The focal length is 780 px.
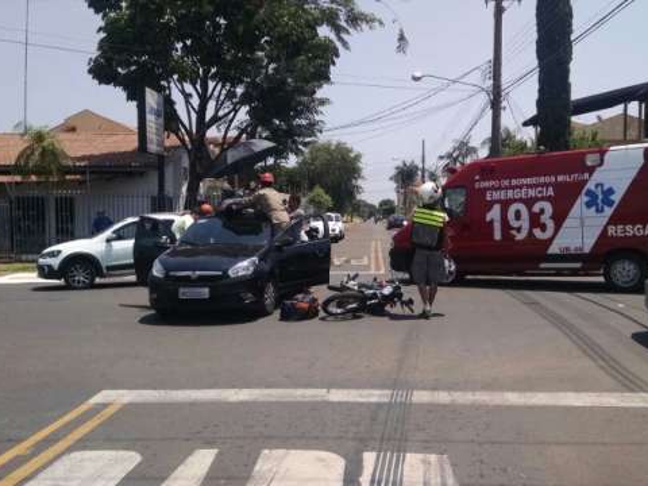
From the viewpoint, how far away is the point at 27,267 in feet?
73.1

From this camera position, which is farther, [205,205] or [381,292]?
[205,205]

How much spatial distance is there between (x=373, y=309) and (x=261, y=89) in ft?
55.4

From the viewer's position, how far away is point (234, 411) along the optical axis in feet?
20.2

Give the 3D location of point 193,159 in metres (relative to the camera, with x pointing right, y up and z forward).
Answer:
(-4.67, 2.98, 28.00)

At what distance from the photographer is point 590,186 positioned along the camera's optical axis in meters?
14.0

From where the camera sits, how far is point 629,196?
535 inches

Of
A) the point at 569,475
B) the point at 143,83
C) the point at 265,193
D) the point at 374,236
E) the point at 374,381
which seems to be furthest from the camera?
the point at 374,236

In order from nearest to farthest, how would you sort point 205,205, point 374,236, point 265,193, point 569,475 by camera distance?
point 569,475
point 265,193
point 205,205
point 374,236

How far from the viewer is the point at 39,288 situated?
1673 cm

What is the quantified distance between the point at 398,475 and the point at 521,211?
34.8 ft

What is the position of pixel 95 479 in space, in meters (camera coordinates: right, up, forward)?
(-1.37, -1.42, 4.67)

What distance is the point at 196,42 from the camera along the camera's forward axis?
2548 centimetres

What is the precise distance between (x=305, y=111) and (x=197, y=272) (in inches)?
709

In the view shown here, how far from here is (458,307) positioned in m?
12.0

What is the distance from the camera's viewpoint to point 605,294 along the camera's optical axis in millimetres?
13334

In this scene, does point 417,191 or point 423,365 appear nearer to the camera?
point 423,365

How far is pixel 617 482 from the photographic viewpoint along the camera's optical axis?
4.58 meters

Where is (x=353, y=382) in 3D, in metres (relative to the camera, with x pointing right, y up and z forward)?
(0.26, -1.27, 7.08)

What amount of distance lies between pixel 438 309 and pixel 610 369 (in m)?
4.31

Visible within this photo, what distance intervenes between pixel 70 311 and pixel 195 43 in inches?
600

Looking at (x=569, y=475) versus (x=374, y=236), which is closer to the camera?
(x=569, y=475)

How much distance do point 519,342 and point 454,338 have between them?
0.76 metres
